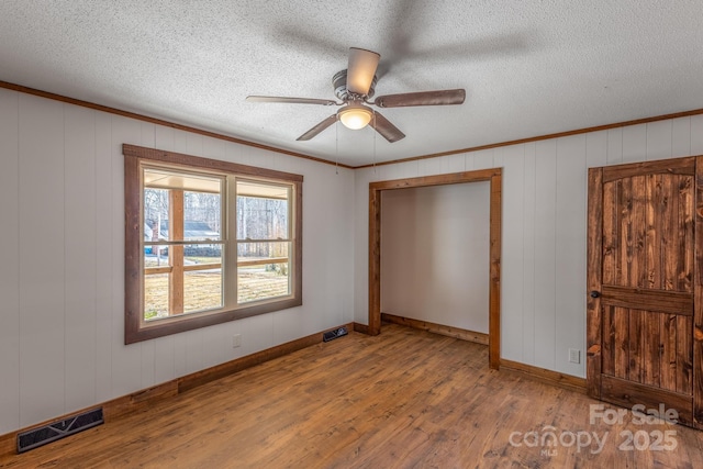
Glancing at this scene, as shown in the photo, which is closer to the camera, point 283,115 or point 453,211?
point 283,115

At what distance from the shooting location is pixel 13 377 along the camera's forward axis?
7.59ft

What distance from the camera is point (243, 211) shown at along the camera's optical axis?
392cm

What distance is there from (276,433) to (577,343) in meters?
2.94

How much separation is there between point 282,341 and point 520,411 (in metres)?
2.67

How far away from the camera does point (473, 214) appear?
4762 mm

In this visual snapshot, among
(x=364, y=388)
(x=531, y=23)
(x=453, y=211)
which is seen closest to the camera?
(x=531, y=23)

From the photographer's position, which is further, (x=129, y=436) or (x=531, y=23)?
(x=129, y=436)

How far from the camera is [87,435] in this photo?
2488mm

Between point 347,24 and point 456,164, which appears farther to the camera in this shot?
point 456,164

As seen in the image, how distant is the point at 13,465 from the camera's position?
7.13ft

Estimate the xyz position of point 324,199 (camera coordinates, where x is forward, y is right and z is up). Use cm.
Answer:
(475, -39, 51)

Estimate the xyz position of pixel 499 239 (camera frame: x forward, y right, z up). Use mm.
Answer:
(3750, 1688, -63)

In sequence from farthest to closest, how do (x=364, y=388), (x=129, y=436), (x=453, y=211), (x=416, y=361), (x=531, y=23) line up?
1. (x=453, y=211)
2. (x=416, y=361)
3. (x=364, y=388)
4. (x=129, y=436)
5. (x=531, y=23)

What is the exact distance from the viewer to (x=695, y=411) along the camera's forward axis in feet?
8.48

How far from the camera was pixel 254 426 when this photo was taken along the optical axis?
103 inches

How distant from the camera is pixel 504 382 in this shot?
3.40m

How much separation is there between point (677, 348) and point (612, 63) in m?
2.36

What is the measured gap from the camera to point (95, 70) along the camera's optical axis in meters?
2.12

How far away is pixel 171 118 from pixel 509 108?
2945 mm

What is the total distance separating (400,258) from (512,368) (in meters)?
2.43

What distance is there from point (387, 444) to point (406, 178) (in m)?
3.21

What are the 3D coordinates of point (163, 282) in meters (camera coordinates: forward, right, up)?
(3.94, -2.26, -0.58)
